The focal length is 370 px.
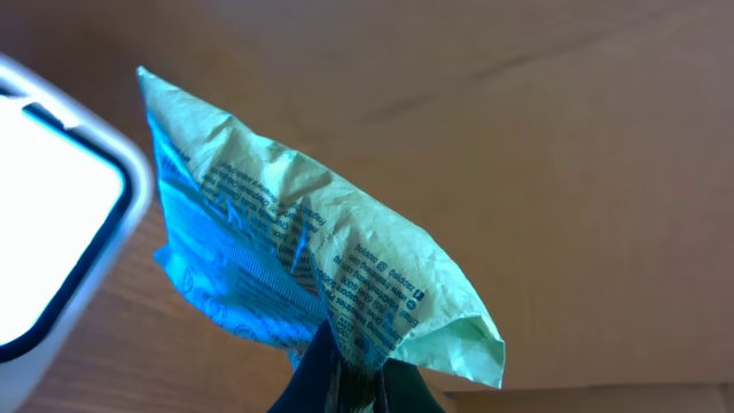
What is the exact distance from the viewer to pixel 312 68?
0.192m

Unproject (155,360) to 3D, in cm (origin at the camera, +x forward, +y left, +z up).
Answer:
(22.9, 12.9, -9.7)

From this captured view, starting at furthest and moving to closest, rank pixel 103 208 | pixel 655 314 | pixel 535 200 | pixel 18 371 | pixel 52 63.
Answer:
pixel 655 314
pixel 535 200
pixel 52 63
pixel 103 208
pixel 18 371

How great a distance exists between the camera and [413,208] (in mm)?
275

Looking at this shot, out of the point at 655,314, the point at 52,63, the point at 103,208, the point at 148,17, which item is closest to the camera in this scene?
the point at 103,208

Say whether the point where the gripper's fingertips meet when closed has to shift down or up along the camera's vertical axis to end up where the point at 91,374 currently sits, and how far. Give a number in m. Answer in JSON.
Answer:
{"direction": "down", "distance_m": 0.056}

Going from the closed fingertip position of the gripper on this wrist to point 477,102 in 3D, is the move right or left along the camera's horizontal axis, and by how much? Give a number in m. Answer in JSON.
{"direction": "right", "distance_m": 0.063}

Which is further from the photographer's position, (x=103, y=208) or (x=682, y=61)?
(x=682, y=61)

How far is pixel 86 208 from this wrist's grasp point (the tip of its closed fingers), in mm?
123

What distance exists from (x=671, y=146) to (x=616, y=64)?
76mm

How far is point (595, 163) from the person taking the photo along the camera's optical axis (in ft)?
0.759

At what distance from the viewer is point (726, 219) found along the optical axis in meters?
0.264

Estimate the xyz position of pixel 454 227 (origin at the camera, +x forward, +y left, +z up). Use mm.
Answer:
(291, -71, -18)

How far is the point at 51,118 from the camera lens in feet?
0.439

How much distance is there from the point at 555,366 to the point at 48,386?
585mm

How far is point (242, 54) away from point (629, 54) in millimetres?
190

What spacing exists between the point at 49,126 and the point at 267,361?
0.788 feet

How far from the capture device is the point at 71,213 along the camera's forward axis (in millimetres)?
140

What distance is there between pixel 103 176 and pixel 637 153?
0.922 feet

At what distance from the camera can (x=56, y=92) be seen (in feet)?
0.445

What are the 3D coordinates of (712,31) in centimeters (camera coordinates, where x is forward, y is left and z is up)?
(16.9, -15.9, 7.9)

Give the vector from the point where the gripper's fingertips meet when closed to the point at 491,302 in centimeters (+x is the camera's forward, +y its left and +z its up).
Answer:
(29.4, -13.4, -6.7)

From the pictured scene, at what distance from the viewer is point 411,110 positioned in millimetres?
210

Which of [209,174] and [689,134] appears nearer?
[209,174]

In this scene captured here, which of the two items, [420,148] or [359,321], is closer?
[359,321]

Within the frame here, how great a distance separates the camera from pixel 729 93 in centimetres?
19.1

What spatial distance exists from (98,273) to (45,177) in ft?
0.135
